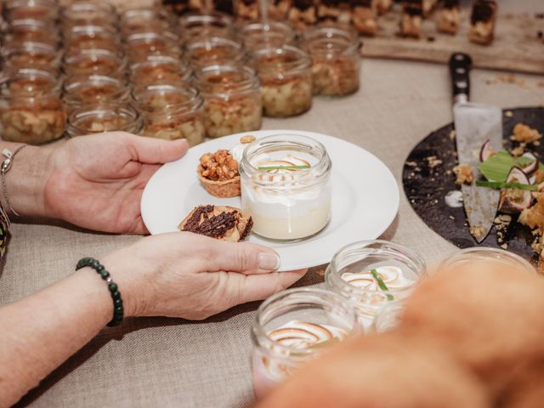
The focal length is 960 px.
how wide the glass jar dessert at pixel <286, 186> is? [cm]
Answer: My estimate is 7.3 centimetres.
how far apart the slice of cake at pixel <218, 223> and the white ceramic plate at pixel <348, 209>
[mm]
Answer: About 119 millimetres.
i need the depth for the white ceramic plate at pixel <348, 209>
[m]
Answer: Around 0.825 metres.
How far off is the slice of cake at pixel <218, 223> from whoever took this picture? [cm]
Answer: It's 77.6 centimetres away.
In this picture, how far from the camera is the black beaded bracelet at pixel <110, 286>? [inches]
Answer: I'd estimate 27.2 inches.
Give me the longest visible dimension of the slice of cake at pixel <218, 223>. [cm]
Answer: I'd put the slice of cake at pixel <218, 223> at 5.7 centimetres.
